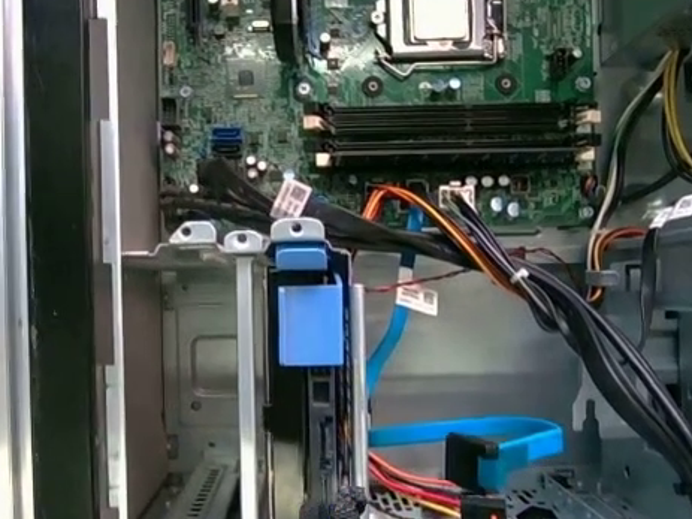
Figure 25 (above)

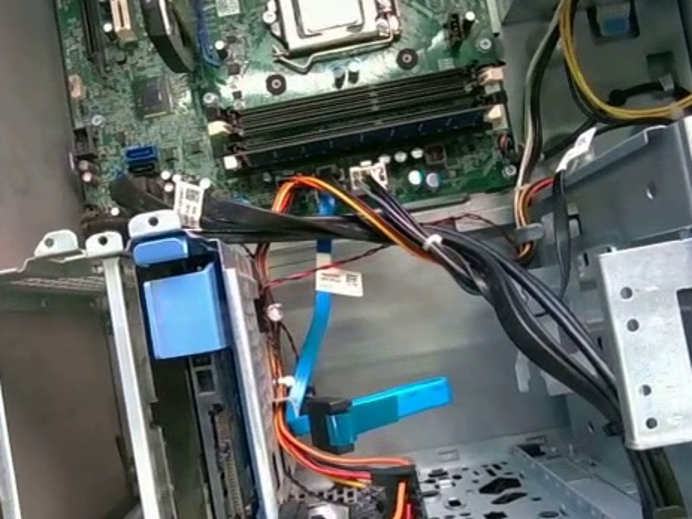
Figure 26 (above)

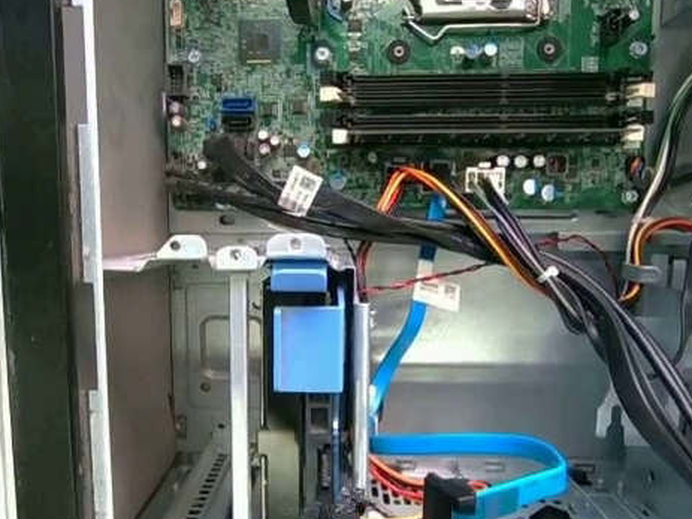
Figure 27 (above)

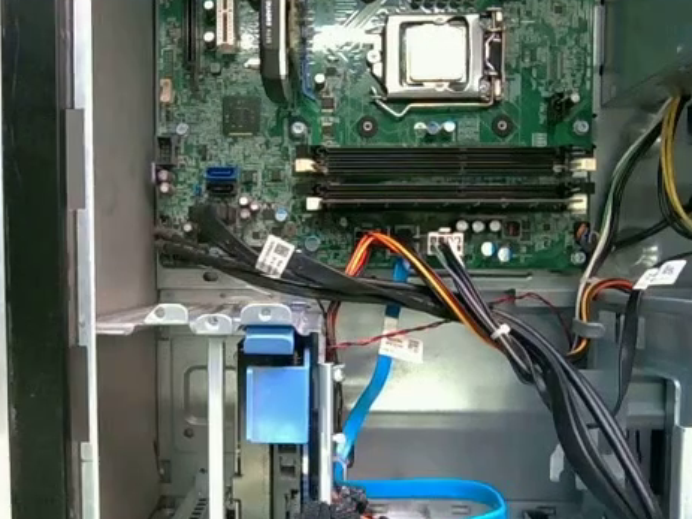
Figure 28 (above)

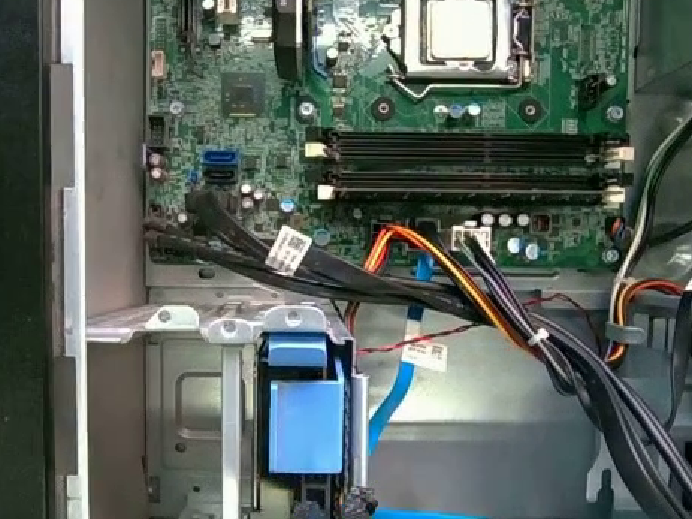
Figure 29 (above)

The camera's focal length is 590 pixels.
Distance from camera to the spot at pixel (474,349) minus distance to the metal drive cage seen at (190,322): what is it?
approx. 16.9 centimeters
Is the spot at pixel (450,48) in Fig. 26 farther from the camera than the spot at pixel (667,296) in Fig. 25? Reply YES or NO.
YES
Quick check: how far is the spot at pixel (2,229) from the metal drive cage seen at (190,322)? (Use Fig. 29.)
approx. 5.3 centimeters
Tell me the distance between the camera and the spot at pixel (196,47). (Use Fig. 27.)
approx. 30.7 centimeters
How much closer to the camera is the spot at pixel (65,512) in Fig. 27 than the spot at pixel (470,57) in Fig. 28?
17.7 centimeters
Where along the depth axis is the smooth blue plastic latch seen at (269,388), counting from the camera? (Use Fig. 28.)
approx. 19.7 centimeters
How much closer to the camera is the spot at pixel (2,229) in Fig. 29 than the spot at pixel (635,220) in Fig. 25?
21.8 centimeters
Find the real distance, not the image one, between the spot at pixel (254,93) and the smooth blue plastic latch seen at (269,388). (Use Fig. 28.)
approx. 19.8 centimeters
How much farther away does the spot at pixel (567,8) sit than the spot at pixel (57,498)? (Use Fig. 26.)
approx. 9.9 centimeters
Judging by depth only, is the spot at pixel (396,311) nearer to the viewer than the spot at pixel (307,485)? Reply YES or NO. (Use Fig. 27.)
NO
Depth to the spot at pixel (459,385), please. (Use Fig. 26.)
approx. 34.5 centimeters
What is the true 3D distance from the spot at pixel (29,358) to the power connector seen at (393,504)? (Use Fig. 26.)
approx. 16.5 centimeters
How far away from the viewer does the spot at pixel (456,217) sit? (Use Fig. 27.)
approx. 28.2 centimeters
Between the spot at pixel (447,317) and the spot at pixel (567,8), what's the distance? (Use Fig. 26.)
approx. 17.8 centimeters
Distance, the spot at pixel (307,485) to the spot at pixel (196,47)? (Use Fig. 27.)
approx. 22.9 centimeters
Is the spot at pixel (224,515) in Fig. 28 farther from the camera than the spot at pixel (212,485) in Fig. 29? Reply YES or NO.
NO
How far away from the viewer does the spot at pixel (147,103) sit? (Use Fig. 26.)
approx. 33.6 centimeters
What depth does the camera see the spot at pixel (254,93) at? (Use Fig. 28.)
approx. 33.8 centimeters
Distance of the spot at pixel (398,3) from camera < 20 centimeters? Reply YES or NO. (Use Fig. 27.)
NO
